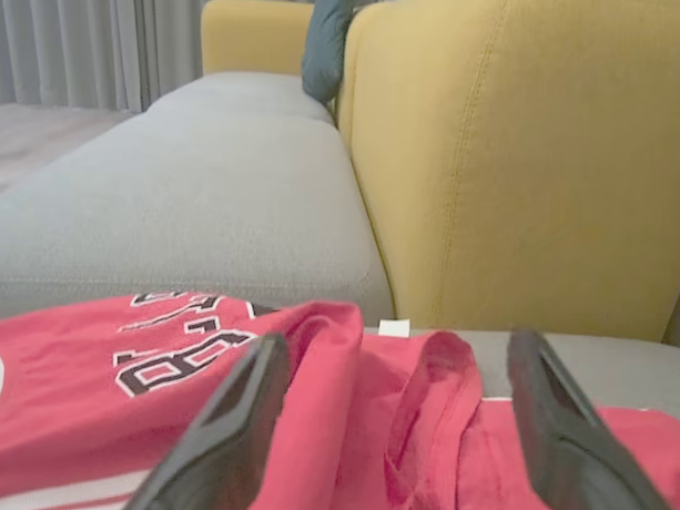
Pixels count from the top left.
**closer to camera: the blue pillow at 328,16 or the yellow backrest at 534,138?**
the yellow backrest

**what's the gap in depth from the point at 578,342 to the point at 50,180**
approximately 343 millimeters

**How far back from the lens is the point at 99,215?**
approximately 702 millimeters

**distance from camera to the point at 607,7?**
approximately 485 millimeters

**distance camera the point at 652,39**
approximately 485 millimeters

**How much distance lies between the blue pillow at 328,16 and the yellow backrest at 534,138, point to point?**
approximately 1404 millimeters

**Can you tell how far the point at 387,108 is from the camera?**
approximately 878 millimeters

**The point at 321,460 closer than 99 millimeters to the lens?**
no

